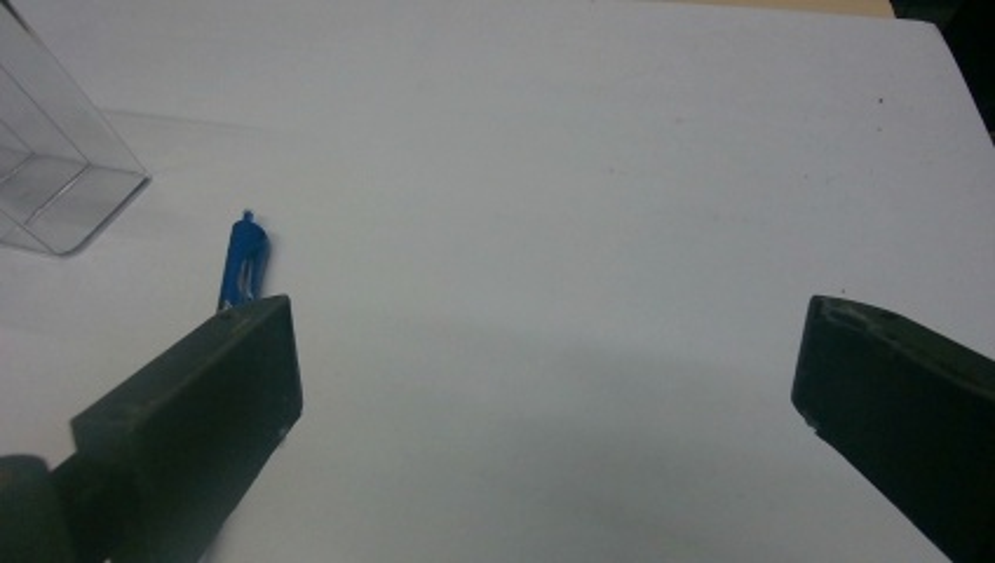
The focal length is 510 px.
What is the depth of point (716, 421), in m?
0.163
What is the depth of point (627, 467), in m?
0.157
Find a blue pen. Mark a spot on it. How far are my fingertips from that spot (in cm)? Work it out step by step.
Where the fingertips would meet: pixel (536, 310), depth ≈ 11.2 cm
Blue pen: pixel (249, 240), depth ≈ 22.1 cm
Ahead = object depth − fingertip depth = 22.1 − 11.2 = 10.9 cm
Right of the fingertips ≈ -11.6 cm
Down from the fingertips ≈ -2.4 cm
Distance = √(ahead² + right² + down²) = √(10.9² + (-11.6)² + (-2.4)²) = 16.1 cm
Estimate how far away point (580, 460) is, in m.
0.160
